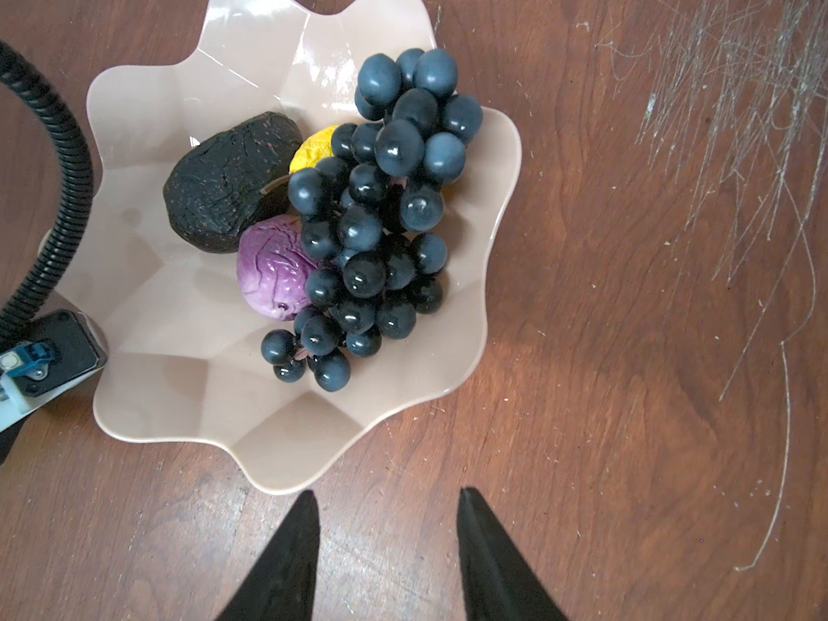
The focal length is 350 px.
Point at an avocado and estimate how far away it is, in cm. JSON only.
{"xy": [226, 180], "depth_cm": 19.1}
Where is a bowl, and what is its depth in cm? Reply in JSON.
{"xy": [166, 383], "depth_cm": 20.1}
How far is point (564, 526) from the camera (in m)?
0.199
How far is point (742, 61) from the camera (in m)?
0.214
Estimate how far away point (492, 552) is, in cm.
6.9
